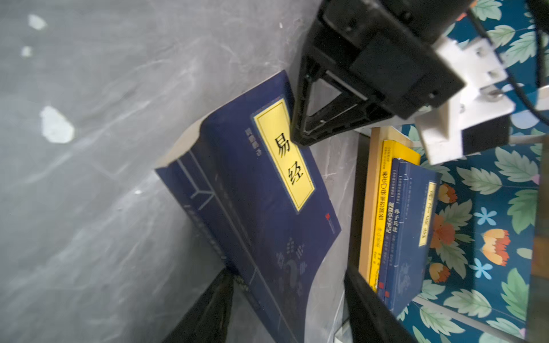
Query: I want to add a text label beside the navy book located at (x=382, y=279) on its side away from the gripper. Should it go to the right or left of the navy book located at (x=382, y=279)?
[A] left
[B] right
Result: B
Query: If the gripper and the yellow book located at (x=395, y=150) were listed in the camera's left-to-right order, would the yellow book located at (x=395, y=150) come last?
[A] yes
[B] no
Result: A
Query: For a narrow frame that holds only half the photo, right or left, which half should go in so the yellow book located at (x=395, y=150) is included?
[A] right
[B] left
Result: A
